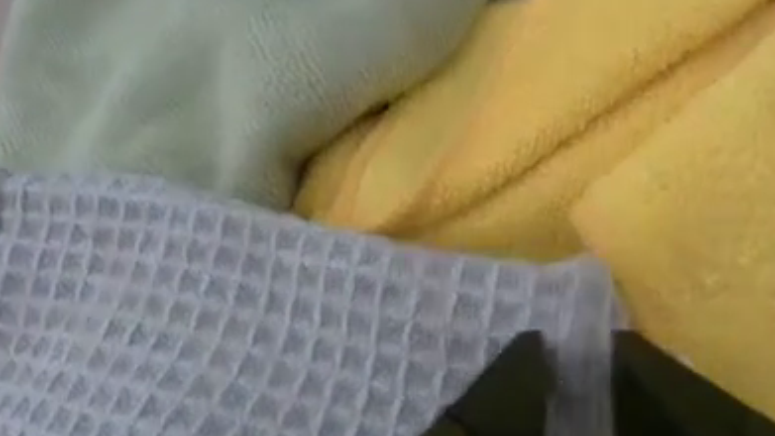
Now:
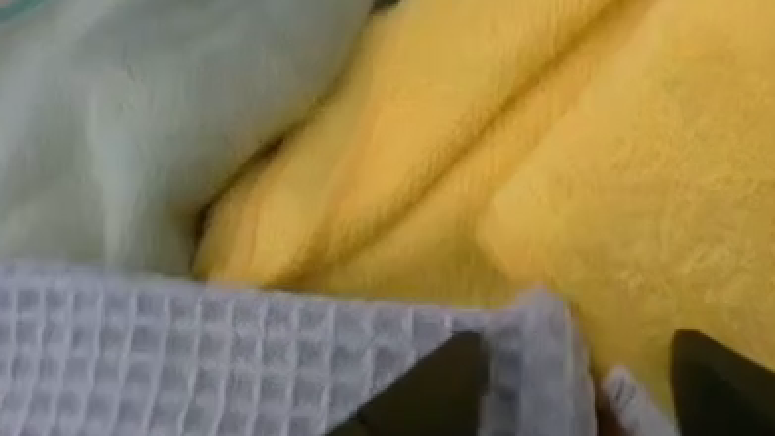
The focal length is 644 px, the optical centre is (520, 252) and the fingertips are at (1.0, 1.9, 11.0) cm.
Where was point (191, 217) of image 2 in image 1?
[296, 162]
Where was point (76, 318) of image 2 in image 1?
[170, 234]
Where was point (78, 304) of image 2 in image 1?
[173, 223]
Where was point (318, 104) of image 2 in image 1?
[423, 79]
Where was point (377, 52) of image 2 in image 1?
[498, 38]
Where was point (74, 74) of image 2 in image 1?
[204, 12]
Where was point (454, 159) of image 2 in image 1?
[557, 147]
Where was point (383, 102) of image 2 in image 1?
[499, 83]
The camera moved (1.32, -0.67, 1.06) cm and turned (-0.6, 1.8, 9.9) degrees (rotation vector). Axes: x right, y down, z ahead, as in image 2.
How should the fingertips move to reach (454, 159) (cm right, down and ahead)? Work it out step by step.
Match in image 1: (557, 147)
Lens distortion: small
Without the rotation = (557, 147) rotated by (0.6, -1.8, -9.9) degrees = (518, 137)
Shift in x = 518 - 454 = 64 px
Pixels from centre = 518 - 520 = -2 px
Depth = (focal length × move right - pixels from centre × move ahead) / shift = (644 × 1.32 - (-2) × 1.06) / 64 = (850.08 - (-2.12)) / 64 = 852.2 / 64 = 13.3 cm
Right of the camera = (x - centre x) × depth / focal length = (454 - 520) × 13.3 / 644 = -1.4 cm
Down from the camera = (y - centre y) × depth / focal length = (159 - 252) × 13.3 / 644 = -1.9 cm
From the fingertips = (right, down, depth) - fingertips = (-1.4, -1.9, 13.3) - (1.0, 1.9, 11.0) = (-2.4, -3.8, 2.3) cm
Between the fingers? no
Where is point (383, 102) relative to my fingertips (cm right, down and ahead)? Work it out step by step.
Match in image 1: (499, 83)
Lens distortion: small
Without the rotation = (499, 83) rotated by (0.6, -1.8, -9.9) degrees = (449, 83)
Shift in x = 449 - 383 = 66 px
Pixels from centre = 449 - 520 = -71 px
Depth = (focal length × move right - pixels from centre × move ahead) / shift = (644 × 1.32 - (-71) × 1.06) / 66 = (850.08 - (-75.26)) / 66 = 925.34 / 66 = 14.0 cm
Right of the camera = (x - centre x) × depth / focal length = (383 - 520) × 14.0 / 644 = -3.0 cm
Down from the camera = (y - centre y) × depth / focal length = (102 - 252) × 14.0 / 644 = -3.3 cm
From the fingertips = (right, down, depth) - fingertips = (-3.0, -3.3, 14.0) - (1.0, 1.9, 11.0) = (-4.0, -5.2, 3.0) cm
Between the fingers? no
